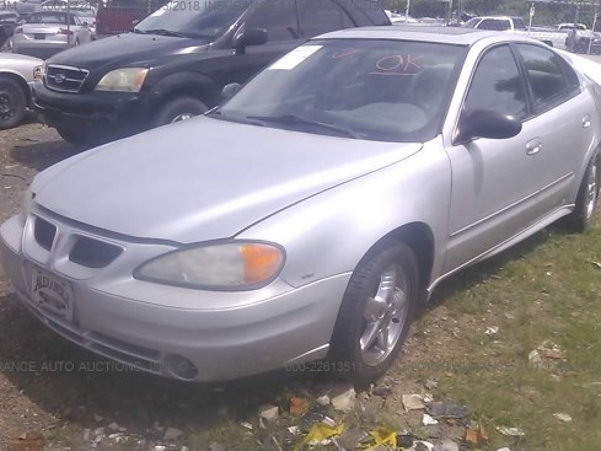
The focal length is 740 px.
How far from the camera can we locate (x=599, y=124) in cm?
568

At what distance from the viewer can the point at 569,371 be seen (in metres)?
3.83

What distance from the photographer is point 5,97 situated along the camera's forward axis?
8.82 m

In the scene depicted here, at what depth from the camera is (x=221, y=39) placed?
7.36m

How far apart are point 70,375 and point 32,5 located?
78.8 ft

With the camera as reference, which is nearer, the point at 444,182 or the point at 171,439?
the point at 171,439

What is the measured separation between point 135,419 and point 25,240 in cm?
98

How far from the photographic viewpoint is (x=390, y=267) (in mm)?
3478

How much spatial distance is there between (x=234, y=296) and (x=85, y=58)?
4930 mm

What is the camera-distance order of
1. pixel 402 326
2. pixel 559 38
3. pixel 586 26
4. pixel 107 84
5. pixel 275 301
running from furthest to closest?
pixel 559 38 > pixel 586 26 > pixel 107 84 > pixel 402 326 > pixel 275 301

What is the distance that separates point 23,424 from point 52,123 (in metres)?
4.69

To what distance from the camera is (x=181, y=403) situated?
3311mm

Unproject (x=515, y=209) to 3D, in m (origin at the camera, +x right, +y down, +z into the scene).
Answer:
(1.32, -0.10, 4.58)

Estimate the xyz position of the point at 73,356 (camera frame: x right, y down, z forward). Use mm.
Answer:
(-1126, 651, 3625)

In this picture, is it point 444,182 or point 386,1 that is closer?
point 444,182

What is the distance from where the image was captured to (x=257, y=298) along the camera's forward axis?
2914mm

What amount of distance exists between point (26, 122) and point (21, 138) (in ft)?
3.19

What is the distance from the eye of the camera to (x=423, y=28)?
497 cm

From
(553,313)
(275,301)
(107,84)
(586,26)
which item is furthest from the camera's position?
(586,26)

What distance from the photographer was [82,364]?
11.7 ft

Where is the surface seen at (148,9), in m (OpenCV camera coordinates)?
(-3.09, -4.39, 14.85)

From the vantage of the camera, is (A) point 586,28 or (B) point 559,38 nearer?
(A) point 586,28

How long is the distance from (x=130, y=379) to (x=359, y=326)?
111 centimetres
